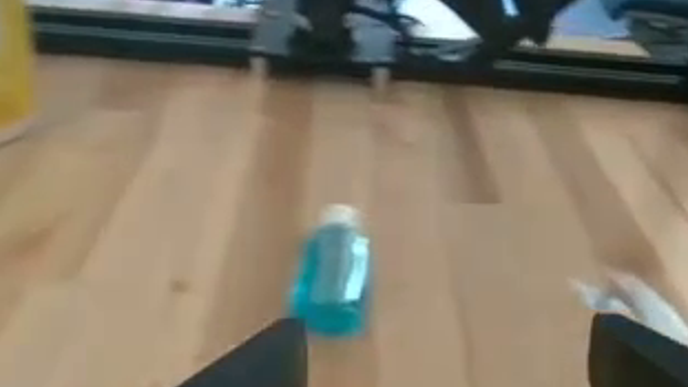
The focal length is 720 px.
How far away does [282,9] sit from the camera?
707mm

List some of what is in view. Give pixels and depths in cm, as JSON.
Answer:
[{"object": "small teal-blue tube", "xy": [335, 275], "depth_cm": 36.2}]

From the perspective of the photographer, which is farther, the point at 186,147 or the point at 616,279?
the point at 186,147

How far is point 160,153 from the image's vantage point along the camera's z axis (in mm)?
502

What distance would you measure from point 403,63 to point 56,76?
0.962ft

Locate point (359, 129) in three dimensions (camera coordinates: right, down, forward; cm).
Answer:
(1.3, -4.9, 55.8)

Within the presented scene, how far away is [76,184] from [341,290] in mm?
204

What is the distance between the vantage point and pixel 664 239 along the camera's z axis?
0.445m

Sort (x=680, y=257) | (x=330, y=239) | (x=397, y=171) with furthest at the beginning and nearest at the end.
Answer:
(x=397, y=171), (x=680, y=257), (x=330, y=239)

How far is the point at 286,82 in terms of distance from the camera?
0.630 metres

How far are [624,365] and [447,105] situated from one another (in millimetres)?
538

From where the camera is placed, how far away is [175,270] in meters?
0.386

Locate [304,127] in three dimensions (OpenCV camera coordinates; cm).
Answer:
(-2.9, -5.0, 55.5)

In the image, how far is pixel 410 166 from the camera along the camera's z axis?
51.1cm

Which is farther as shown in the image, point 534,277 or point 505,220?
point 505,220

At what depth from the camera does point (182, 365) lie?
325 mm

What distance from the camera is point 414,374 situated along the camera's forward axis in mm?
328

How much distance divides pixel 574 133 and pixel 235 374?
0.545m
